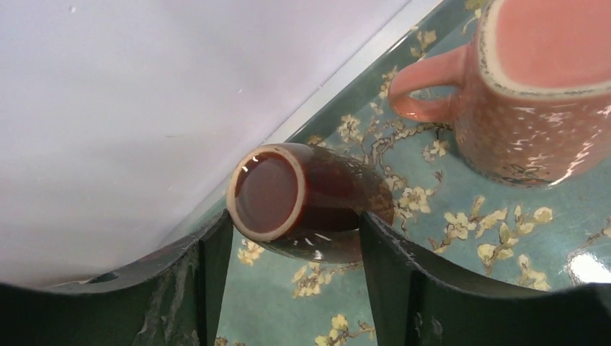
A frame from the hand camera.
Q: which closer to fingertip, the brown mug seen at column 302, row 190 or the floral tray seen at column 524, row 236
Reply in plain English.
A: Closer one's the brown mug.
